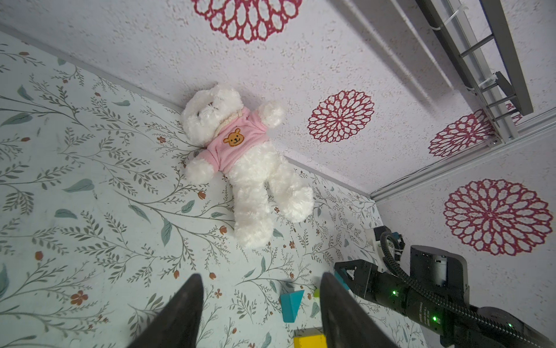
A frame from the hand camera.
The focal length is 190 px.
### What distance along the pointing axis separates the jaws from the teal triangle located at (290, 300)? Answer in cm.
About 15.0cm.

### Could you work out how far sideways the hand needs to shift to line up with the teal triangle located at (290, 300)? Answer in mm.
46mm right, roughly.

